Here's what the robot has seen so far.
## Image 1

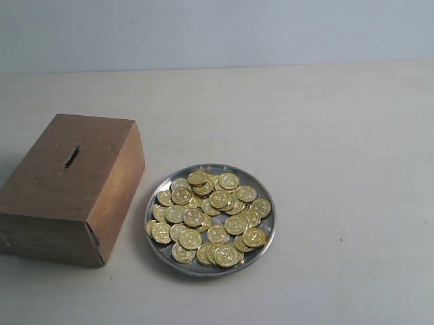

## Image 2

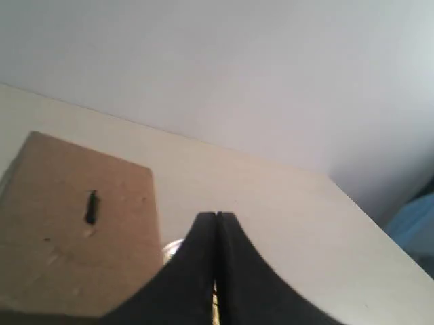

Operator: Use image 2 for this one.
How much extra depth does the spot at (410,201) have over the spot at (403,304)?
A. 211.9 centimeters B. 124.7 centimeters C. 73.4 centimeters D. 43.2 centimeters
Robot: C
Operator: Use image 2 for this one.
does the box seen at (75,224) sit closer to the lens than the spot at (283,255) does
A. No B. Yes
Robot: B
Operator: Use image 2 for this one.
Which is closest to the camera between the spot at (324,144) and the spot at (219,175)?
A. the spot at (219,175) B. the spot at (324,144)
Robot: A
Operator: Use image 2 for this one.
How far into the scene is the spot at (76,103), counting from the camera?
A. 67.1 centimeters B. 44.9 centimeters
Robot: A
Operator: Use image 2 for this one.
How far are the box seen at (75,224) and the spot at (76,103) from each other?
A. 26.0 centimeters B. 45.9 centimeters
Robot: B
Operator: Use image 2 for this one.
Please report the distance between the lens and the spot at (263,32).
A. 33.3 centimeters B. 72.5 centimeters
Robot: B
